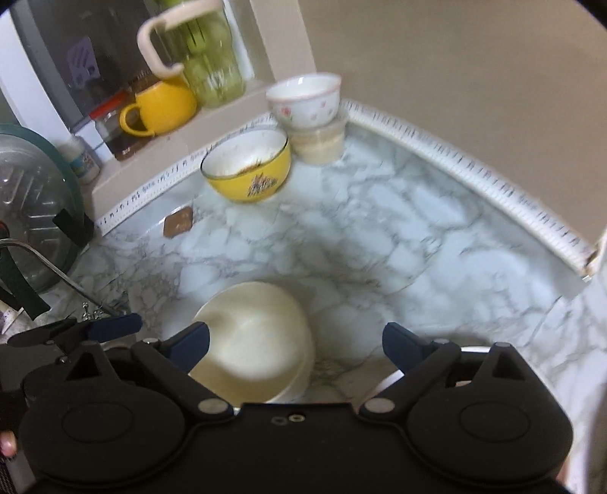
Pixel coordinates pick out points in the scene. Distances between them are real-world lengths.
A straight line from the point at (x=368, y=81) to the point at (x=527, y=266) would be 31.0 cm long.
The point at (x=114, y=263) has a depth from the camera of 41.2 cm.
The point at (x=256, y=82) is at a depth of 42.7 cm.
